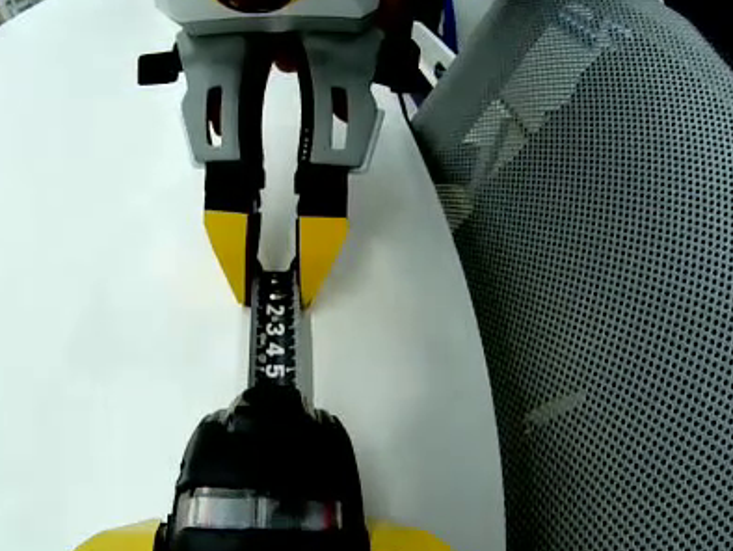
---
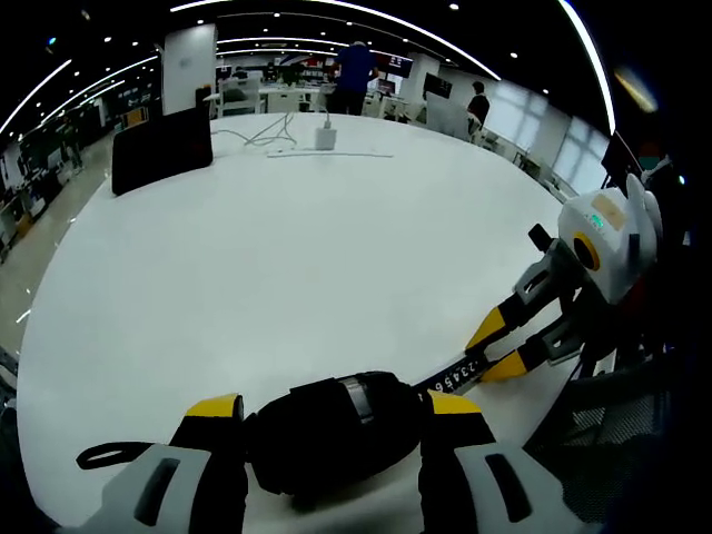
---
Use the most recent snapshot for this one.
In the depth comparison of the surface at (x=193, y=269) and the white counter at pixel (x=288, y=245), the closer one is the surface at (x=193, y=269).
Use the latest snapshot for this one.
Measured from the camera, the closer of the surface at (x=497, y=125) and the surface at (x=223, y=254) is the surface at (x=223, y=254).
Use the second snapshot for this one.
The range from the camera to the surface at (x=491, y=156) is 105.8 cm.
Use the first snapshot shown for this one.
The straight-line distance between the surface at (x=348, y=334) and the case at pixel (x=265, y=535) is 12.5 cm.
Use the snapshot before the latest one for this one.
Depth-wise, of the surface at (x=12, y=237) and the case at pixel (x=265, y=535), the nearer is the case at pixel (x=265, y=535).
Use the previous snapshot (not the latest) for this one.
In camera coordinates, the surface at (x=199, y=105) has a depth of 15.6 cm.
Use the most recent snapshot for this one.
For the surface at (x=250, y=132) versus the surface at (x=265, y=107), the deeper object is the surface at (x=265, y=107).
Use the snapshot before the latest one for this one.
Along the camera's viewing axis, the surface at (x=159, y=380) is 15.7 cm out.
